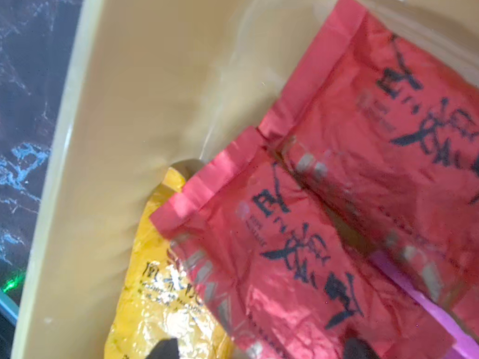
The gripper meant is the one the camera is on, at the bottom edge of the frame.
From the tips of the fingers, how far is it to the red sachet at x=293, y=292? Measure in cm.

2.0 cm.

